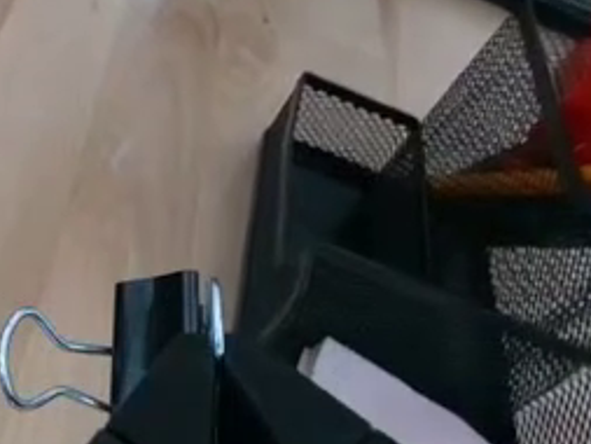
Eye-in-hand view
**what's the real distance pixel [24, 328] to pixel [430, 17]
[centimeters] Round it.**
34

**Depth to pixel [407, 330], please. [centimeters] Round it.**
24

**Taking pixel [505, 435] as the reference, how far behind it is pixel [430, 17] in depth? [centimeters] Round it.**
21

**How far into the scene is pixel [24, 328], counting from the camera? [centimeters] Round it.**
22

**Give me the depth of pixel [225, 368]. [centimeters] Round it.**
9

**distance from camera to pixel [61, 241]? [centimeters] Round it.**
24

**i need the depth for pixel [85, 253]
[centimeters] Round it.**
25

